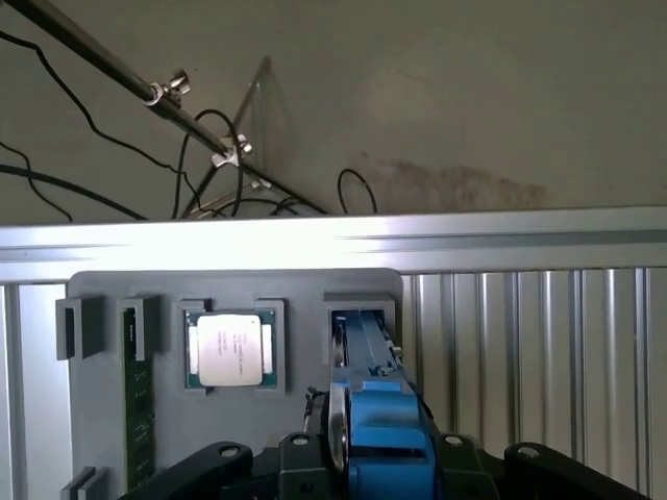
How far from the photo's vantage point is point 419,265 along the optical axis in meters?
0.257

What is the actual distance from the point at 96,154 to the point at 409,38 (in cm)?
91.2

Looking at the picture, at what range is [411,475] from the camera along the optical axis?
8.9 cm

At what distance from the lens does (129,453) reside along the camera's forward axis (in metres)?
0.229

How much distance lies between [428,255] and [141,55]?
3.856 feet

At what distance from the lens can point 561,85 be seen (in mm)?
1094

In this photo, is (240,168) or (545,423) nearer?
(545,423)

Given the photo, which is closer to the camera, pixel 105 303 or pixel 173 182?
pixel 105 303

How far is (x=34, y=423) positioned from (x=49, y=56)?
124.2 centimetres

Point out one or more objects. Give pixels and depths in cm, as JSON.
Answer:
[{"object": "green memory stick", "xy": [140, 416], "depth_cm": 23.9}]

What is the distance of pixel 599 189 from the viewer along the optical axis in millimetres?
1089

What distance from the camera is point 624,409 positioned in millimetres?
257

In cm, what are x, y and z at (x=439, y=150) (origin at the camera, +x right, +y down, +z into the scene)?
(28.6, -28.0, 109.8)

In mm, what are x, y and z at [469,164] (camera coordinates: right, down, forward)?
(367, -244, 1097)

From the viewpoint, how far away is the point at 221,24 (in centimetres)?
110.9

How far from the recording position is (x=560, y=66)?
43.11 inches

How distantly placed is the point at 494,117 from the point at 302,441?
1170 mm

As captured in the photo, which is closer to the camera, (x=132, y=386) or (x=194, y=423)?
(x=132, y=386)
